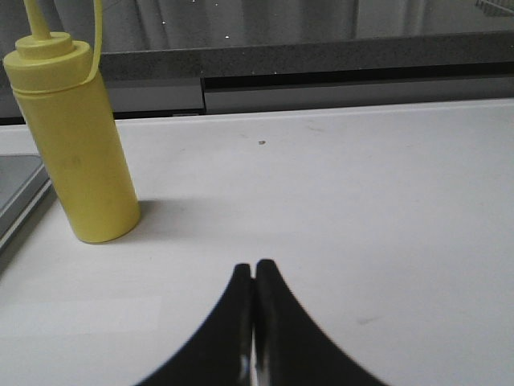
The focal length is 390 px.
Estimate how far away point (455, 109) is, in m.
0.54
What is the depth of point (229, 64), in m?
0.53
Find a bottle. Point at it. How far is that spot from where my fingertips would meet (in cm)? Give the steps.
Where the fingertips would meet: at (264, 292), depth ≈ 11.7 cm
Bottle: at (59, 92), depth ≈ 27.4 cm
Forward = object depth − fingertip depth = 27.4 − 11.7 = 15.7 cm
Right of the fingertips ≈ -13.7 cm
Down from the fingertips ≈ -9.4 cm
Total distance = √(forward² + right² + down²) = √(15.7² + (-13.7)² + (-9.4)²) = 22.9 cm
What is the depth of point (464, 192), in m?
0.39
